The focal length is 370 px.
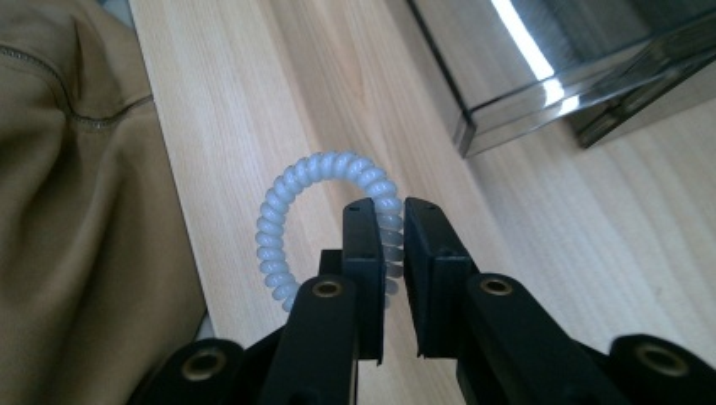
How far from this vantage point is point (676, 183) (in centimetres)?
19.2

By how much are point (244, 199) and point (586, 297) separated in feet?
0.62

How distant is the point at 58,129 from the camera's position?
0.694 feet

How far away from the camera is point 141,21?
245 mm

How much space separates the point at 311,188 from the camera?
0.688ft

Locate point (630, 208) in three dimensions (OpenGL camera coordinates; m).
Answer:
(0.144, -0.003, -0.191)

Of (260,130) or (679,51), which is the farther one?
(260,130)

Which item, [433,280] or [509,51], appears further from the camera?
[509,51]

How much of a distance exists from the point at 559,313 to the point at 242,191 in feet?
0.60

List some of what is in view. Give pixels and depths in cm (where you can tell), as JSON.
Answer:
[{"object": "box", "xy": [583, 76], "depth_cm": 11.4}, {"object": "pale spiral hair tie", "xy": [291, 206]}]

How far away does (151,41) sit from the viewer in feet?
0.79

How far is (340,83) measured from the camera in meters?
0.22

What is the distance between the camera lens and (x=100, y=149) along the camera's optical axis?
0.826 feet

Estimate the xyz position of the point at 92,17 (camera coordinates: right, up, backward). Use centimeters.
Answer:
(-20.7, 14.4, -28.5)

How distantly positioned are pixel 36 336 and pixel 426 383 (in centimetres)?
19.5

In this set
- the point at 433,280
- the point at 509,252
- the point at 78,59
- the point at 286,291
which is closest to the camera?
the point at 433,280

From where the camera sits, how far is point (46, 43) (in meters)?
0.23

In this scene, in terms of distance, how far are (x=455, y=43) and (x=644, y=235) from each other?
0.15 m
